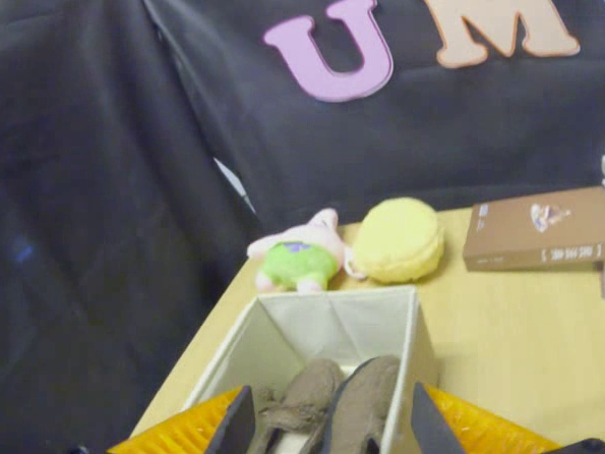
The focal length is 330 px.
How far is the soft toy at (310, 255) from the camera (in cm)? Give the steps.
Real size ≈ 19.2 cm
Opposite edges: (255, 281), (341, 241)
Size in pixels = sqrt((341 - 255)^2 + (281 - 241)^2) = 95 px
Distance = focal length * real size / size in pixels = 330 * 19.2 / 95 = 66.7 cm
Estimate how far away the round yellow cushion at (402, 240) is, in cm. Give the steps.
Real size ≈ 14.9 cm
Opposite edges: (356, 240), (443, 240)
Size in pixels = 443 - 356 = 87 px
Distance = focal length * real size / size in pixels = 330 * 14.9 / 87 = 56.5 cm
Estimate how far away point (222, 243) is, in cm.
97.0
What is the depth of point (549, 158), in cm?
69.3
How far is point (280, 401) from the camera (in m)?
0.400
